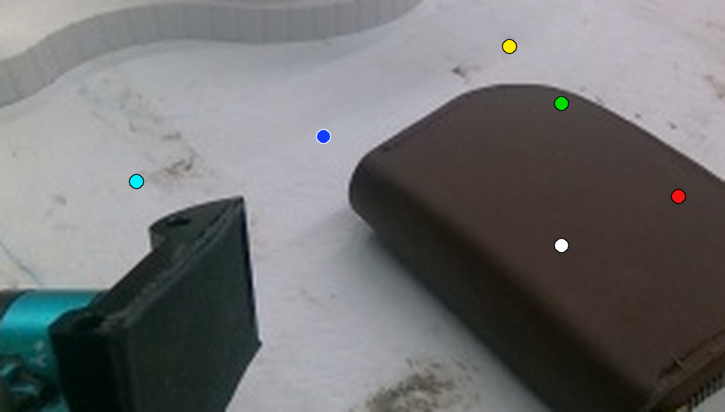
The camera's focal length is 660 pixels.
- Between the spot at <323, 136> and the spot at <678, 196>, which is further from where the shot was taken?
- The spot at <323, 136>.
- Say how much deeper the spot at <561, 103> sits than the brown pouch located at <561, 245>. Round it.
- 5 centimeters.
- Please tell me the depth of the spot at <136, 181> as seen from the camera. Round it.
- 21 centimeters.
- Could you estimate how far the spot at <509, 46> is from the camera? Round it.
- 29 centimeters.
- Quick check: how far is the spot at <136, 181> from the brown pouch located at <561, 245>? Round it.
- 13 centimeters.
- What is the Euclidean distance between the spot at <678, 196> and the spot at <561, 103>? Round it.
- 5 centimeters.
